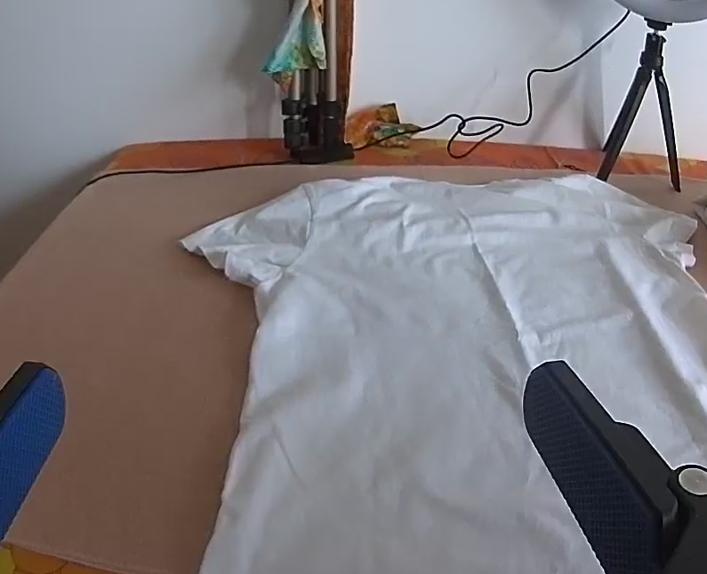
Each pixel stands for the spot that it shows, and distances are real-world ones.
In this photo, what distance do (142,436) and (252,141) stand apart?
50.4 centimetres

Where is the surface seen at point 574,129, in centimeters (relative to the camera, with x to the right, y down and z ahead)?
(32.9, -21.9, 73.0)

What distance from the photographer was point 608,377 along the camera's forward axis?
1.256ft

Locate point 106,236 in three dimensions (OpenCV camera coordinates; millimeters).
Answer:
(-262, -49, 539)

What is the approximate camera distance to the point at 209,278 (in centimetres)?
48.8

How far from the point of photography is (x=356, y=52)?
26.51 inches

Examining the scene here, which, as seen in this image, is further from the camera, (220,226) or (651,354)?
(220,226)

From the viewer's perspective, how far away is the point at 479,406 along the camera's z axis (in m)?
0.368

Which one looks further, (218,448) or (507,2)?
(507,2)

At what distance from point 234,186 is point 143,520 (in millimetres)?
428

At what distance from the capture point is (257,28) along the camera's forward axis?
2.150 feet

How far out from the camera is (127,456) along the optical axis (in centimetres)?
33.1

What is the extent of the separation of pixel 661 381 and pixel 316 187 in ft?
1.300

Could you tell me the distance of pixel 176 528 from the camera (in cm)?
29.3

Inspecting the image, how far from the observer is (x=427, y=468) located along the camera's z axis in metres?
0.326

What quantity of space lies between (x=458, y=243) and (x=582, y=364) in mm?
179

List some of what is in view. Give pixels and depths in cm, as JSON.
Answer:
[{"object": "folded tripod", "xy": [331, 4], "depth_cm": 58.9}, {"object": "white T-shirt", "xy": [448, 372], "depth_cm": 39.3}, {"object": "tan blanket", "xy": [128, 328], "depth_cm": 43.0}]

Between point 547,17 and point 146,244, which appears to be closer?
point 146,244
